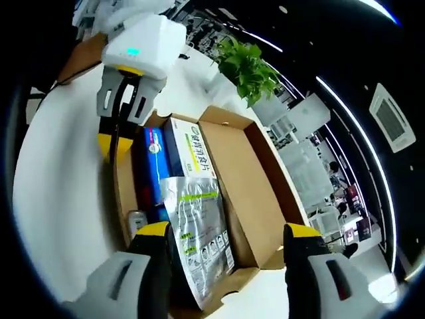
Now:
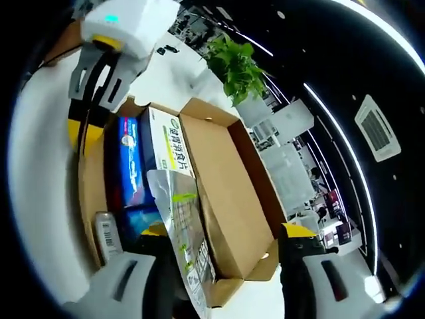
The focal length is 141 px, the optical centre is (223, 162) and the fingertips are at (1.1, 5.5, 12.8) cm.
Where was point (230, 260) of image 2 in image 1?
[248, 251]
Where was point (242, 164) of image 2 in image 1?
[259, 164]
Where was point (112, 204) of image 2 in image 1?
[142, 203]
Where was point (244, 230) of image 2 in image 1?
[262, 224]
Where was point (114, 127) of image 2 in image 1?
[140, 137]
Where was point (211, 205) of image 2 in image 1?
[232, 201]
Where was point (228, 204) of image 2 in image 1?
[247, 201]
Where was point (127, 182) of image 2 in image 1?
[156, 184]
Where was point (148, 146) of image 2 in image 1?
[173, 152]
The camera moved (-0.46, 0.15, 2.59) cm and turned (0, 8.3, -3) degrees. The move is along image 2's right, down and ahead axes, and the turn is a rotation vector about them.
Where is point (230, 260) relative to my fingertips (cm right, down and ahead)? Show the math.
In image 1: (248, 251)
Lens distortion: too large to triangulate
Depth by eye ≈ 15.8 cm
Right of the camera ≈ 1.0 cm
Down from the camera ≈ 13.4 cm
Offset = (right, down, depth) − fingertips = (1.0, 13.4, 15.8) − (1.1, 5.5, 12.8) = (-0.1, 7.9, 3.0) cm
Between the fingers? no
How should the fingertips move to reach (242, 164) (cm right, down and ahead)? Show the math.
In image 1: (259, 164)
Lens distortion: small
Without the rotation = (259, 164) rotated by (0, -8.3, 3) degrees = (238, 165)
Shift in x = 238 − 242 = -4 px, too small to triangulate
Depth by eye ≈ 30.7 cm
Right of the camera ≈ 4.3 cm
Down from the camera ≈ 0.5 cm
Offset = (right, down, depth) − fingertips = (4.3, 0.5, 30.7) − (1.1, 5.5, 12.8) = (3.2, -5.0, 17.9) cm
Between the fingers? no
